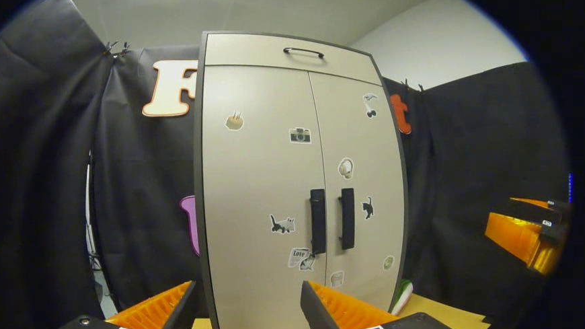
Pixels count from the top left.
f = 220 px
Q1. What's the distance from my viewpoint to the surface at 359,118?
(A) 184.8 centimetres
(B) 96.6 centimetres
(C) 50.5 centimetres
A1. C

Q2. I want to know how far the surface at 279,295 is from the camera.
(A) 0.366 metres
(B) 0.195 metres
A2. A

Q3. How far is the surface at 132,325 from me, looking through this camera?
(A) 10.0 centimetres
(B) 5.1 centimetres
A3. B

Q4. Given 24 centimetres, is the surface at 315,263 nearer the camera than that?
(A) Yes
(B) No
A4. B

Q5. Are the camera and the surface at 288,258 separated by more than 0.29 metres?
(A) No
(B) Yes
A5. B

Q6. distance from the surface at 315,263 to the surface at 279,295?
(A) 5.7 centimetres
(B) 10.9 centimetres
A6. B

